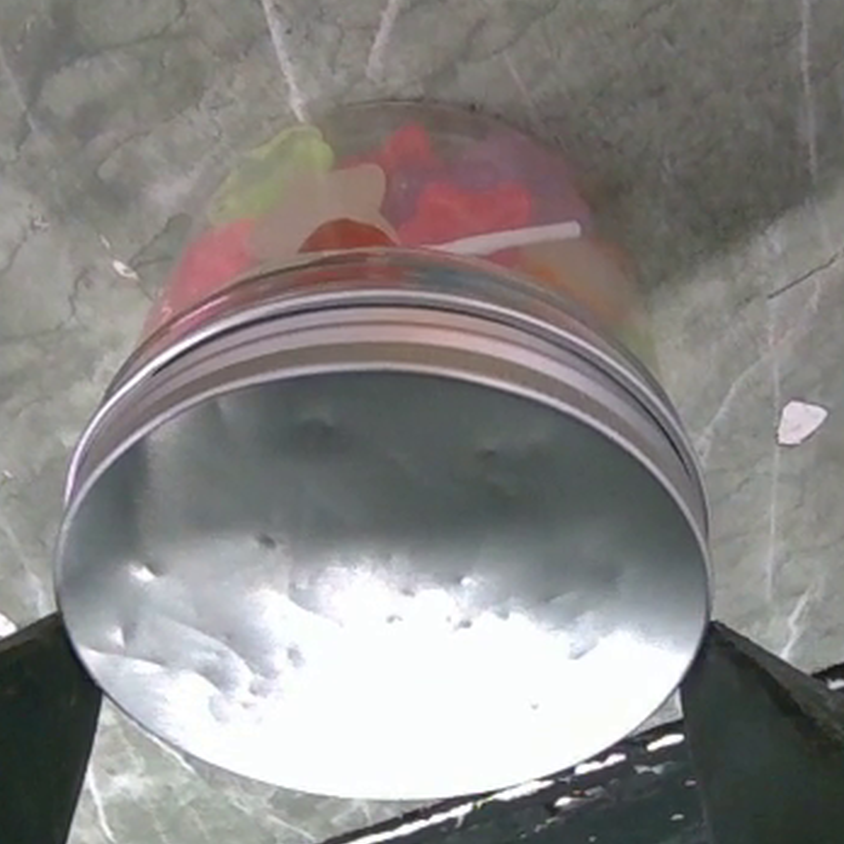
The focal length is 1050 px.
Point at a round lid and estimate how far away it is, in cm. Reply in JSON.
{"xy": [379, 566], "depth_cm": 12.3}
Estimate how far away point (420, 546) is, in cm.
12.1
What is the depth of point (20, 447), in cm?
20.2
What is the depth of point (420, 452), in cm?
11.4
